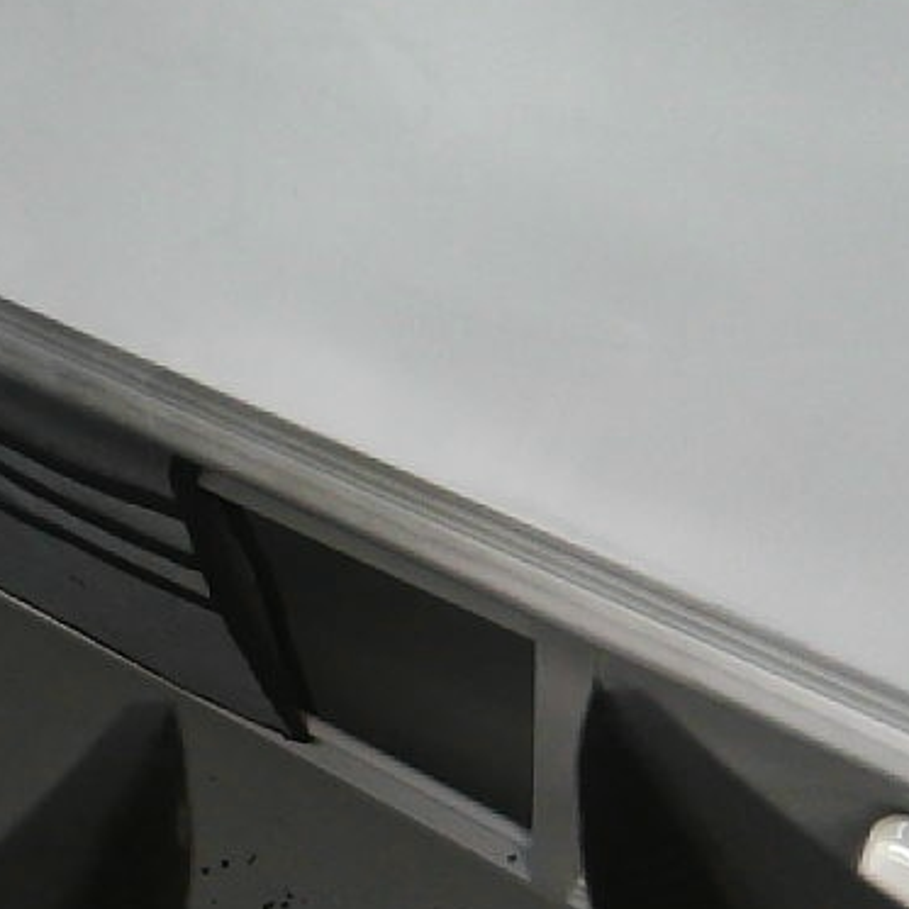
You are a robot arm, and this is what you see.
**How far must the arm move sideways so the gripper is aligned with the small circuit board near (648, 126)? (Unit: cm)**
not in this picture

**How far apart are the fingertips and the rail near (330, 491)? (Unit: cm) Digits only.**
16.6

